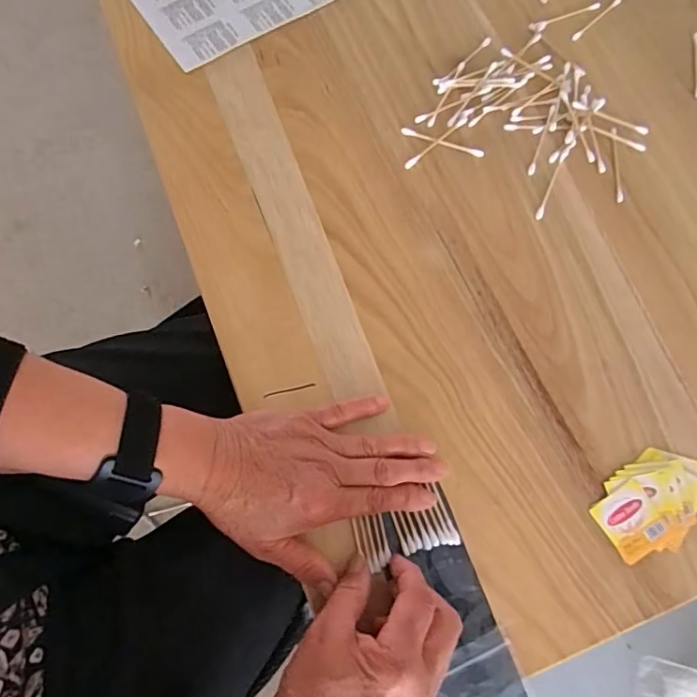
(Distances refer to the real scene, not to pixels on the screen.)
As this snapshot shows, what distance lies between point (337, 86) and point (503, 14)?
0.17 m

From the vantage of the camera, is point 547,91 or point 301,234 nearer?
point 301,234

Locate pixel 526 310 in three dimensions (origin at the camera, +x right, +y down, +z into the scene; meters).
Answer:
(0.138, -0.029, 0.435)

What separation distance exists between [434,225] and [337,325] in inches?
4.61

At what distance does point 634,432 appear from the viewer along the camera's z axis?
0.41 m

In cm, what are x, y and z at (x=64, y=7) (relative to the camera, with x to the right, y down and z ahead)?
(-54.2, -64.7, 101.9)

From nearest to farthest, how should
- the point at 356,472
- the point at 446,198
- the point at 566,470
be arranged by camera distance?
the point at 356,472 < the point at 566,470 < the point at 446,198

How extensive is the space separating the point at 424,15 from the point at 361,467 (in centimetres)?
40.7

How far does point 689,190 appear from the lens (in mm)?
479

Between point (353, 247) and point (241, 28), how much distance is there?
9.08 inches

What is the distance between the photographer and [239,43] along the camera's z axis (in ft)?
1.57

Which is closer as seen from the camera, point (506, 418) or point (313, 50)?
point (506, 418)

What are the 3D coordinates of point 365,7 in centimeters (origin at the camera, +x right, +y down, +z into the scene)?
(1.4, -31.0, 50.3)

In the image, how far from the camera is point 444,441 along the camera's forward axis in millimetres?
398

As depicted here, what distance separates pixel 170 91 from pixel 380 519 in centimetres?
38.6

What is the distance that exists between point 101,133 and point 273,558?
3.017ft

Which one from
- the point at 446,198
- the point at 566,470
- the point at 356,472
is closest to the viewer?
the point at 356,472

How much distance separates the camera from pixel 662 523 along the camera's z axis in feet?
1.28

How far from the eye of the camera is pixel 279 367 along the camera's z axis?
15.77 inches

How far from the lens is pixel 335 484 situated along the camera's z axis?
0.35 meters

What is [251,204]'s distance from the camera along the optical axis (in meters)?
0.44

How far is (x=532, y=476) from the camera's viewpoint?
1.304 ft

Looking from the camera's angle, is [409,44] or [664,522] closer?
[664,522]
